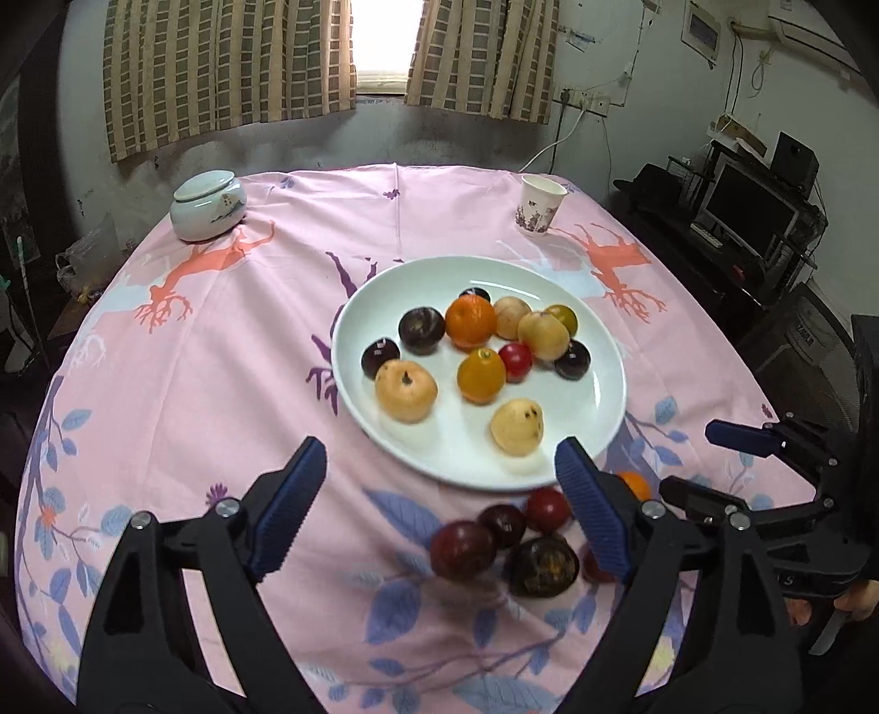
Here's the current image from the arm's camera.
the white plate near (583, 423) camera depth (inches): 10.3
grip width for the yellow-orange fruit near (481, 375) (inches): 1.5
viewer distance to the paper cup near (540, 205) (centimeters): 44.5
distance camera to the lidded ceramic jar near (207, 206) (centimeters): 38.3
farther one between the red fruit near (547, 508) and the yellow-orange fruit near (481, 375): yellow-orange fruit
